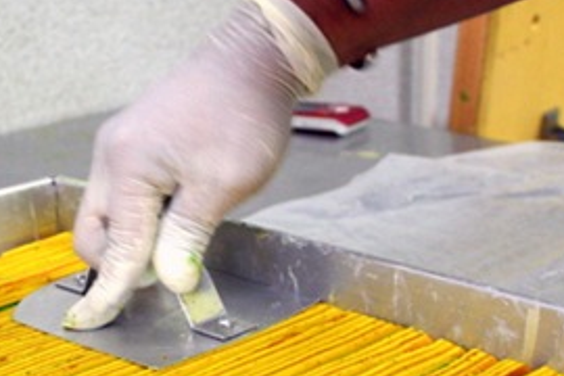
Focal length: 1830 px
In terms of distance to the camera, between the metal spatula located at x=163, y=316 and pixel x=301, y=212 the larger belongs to pixel x=301, y=212.
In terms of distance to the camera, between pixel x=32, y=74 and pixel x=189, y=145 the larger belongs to pixel x=32, y=74.
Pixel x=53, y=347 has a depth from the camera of 38.4 inches.
